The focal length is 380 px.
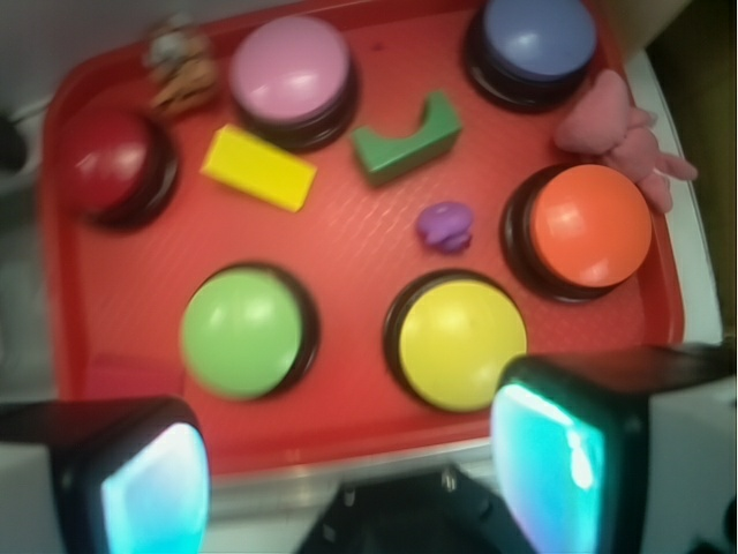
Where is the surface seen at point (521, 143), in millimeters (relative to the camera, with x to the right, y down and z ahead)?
(114, -92, 248)

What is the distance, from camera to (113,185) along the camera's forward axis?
23.3 cm

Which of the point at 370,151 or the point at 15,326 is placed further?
the point at 15,326

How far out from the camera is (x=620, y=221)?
0.679 ft

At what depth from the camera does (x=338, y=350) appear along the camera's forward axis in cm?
24.5

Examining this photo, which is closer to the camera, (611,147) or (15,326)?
(611,147)

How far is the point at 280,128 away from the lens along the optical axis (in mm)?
234

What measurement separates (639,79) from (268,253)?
0.30 metres

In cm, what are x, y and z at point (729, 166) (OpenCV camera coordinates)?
(25.8, -7.9, 22.8)

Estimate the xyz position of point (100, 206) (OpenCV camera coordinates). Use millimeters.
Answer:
(-160, -49, 237)

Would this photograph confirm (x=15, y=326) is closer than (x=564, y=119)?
No

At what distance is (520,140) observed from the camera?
248 mm

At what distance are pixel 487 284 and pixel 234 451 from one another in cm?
19.0

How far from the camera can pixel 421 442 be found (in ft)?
0.75

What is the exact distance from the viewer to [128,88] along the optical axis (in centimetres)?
26.8

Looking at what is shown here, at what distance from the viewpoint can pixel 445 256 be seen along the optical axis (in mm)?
245

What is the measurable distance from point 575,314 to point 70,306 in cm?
33.9

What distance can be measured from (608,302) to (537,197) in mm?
88

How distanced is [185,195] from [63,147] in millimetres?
83

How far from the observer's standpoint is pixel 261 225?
0.836ft

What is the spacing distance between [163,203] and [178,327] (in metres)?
0.09
